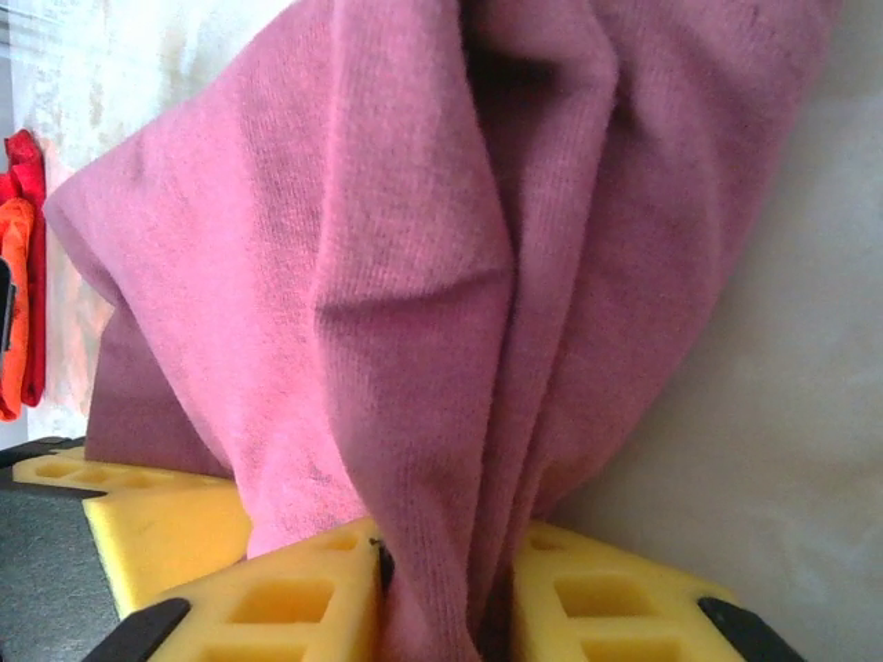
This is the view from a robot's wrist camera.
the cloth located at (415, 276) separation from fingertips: 2 inches
